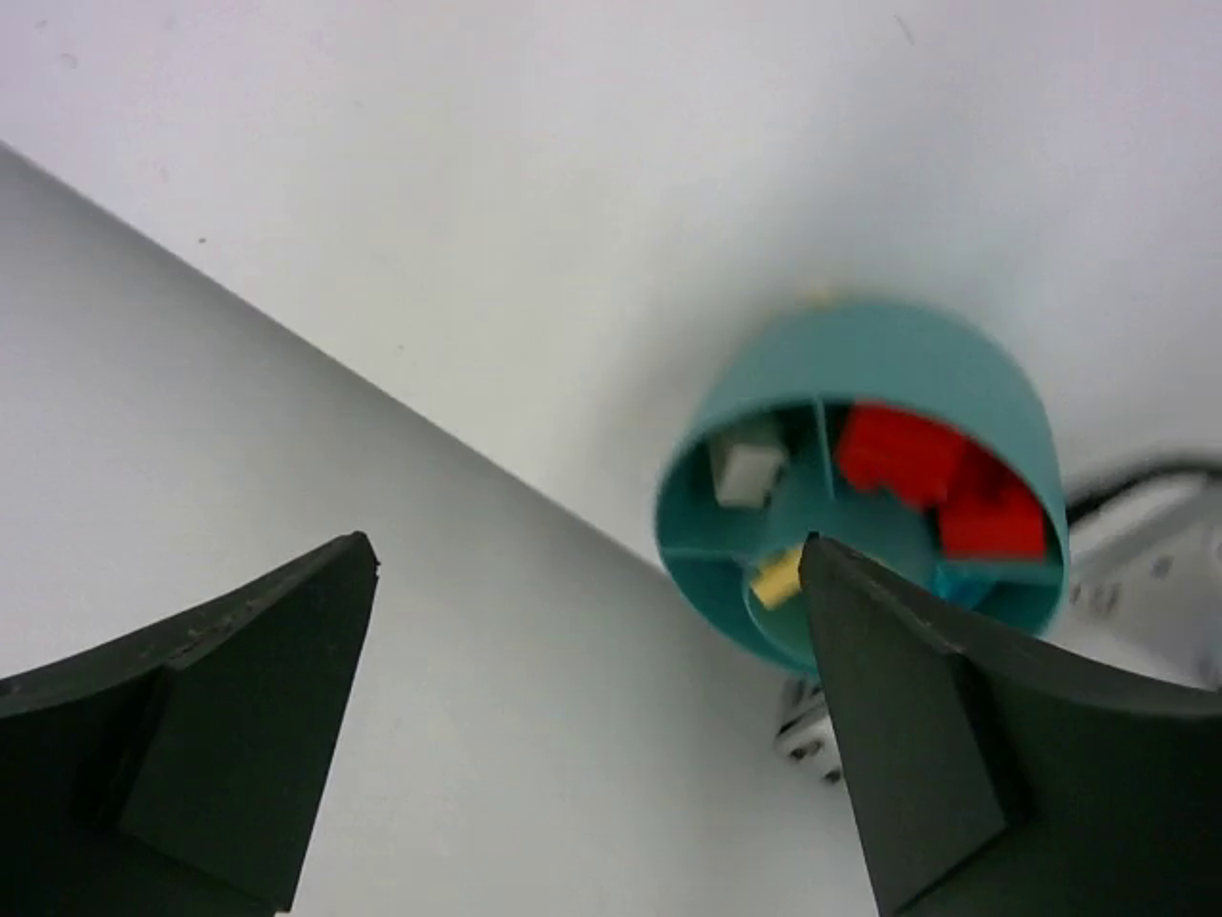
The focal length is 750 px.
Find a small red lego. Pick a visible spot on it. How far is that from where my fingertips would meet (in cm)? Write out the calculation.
Where the fingertips would meet: at (584, 552), depth ~ 14.9 cm
Small red lego: at (898, 449), depth ~ 24.3 cm
Forward = object depth - fingertip depth = 24.3 - 14.9 = 9.4 cm
Right of the fingertips ~ 9.8 cm
Down from the fingertips ~ -2.2 cm
Distance = sqrt(forward**2 + right**2 + down**2) = sqrt(9.4**2 + 9.8**2 + (-2.2)**2) = 13.8 cm
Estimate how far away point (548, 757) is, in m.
0.455
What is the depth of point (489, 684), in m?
0.464
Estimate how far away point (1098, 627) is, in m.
0.342
